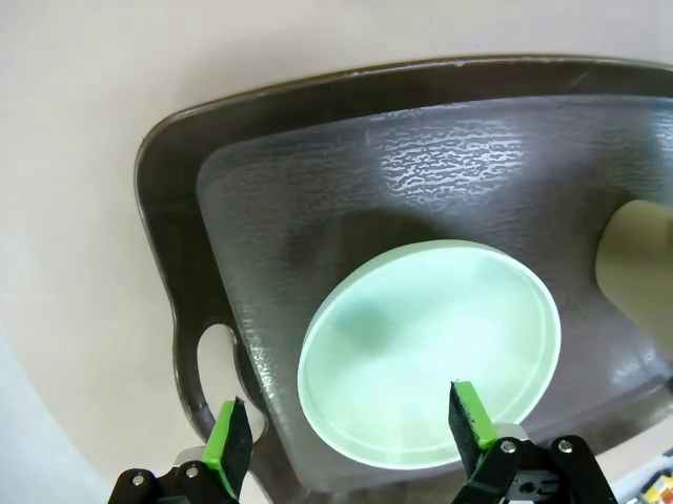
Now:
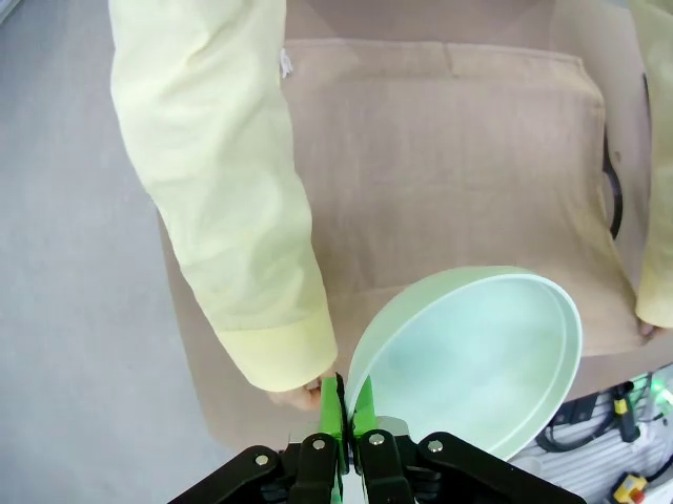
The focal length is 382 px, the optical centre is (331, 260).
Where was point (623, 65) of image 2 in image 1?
out of view
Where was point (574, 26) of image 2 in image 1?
out of view
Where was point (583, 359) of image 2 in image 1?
[656, 425]
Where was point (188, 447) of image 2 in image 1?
hidden
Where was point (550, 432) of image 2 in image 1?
hidden
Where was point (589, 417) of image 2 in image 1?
hidden
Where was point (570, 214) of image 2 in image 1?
out of view
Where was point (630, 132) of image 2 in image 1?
out of view
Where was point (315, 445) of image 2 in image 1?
on the gripper
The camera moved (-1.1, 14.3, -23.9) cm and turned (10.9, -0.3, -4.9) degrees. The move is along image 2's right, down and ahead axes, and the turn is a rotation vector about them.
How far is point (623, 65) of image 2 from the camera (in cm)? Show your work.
In image 1: out of view, so can't triangulate
Depth by eye: about 42.2 cm
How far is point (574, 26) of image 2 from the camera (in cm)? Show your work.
In image 1: out of view, so can't triangulate
Depth by eye: about 40.6 cm
